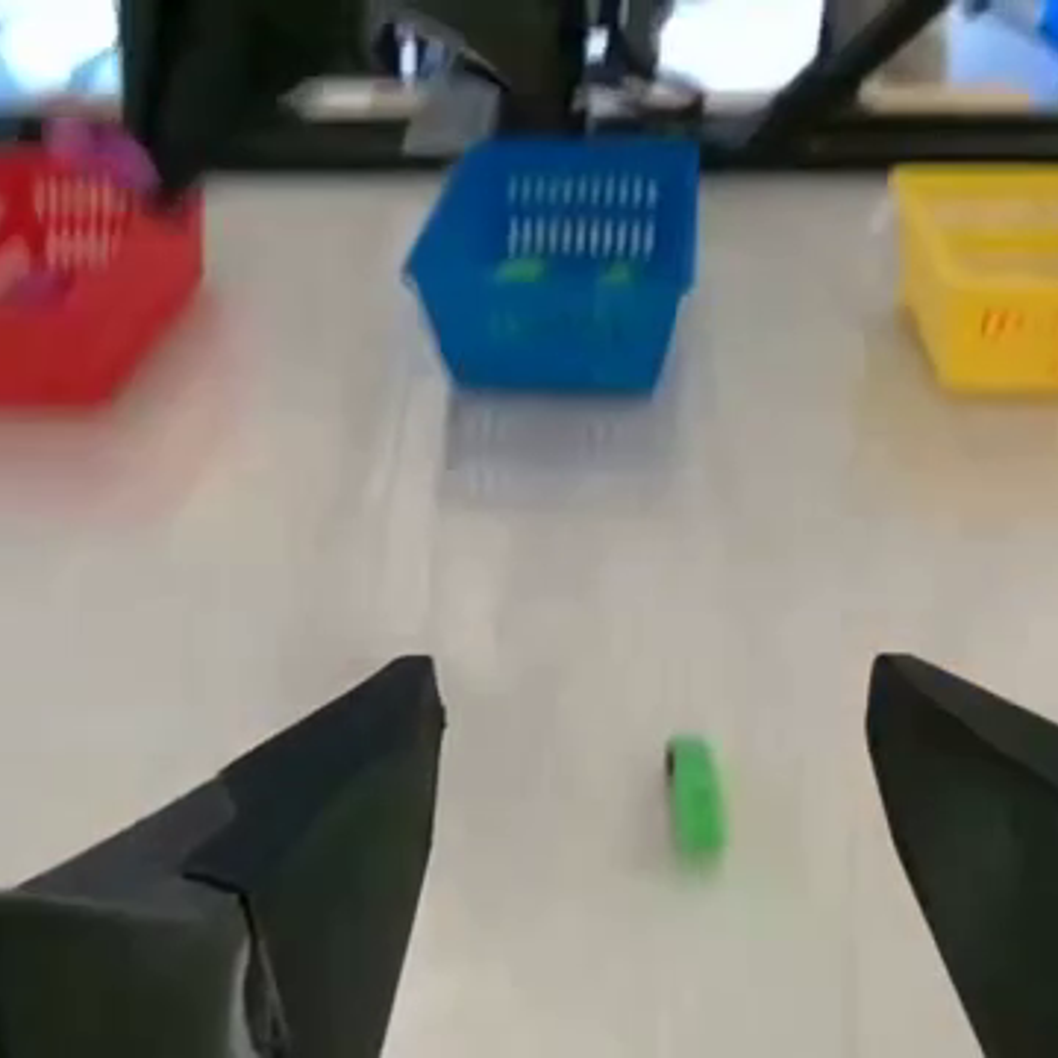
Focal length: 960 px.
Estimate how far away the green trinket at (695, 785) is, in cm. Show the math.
True span ≈ 3.6 cm
Edge pixels: (692, 735), (701, 872)
Span in the image = √((701 − 692)² + (872 − 735)²) = 137 px
Depth = focal length × true span / span in the image = 960 × 3.6 / 137 = 25.2 cm
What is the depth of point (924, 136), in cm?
59.8
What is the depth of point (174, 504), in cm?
36.3
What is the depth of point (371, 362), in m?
0.437
